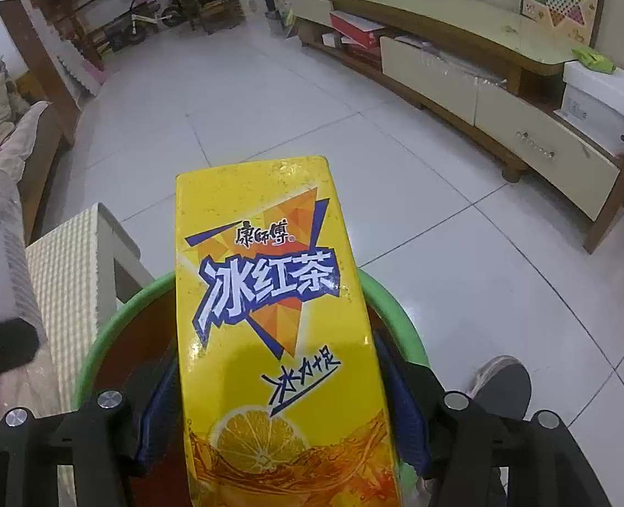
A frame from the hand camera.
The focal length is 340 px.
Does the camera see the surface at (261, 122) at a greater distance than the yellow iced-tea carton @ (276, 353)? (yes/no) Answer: Yes
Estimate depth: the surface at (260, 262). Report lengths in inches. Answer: 4.0in
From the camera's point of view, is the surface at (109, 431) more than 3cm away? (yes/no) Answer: Yes
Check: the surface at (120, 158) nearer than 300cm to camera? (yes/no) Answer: Yes
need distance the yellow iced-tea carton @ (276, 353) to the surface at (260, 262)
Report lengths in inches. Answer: 1.1in
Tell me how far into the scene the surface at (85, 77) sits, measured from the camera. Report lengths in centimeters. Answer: 212.3cm
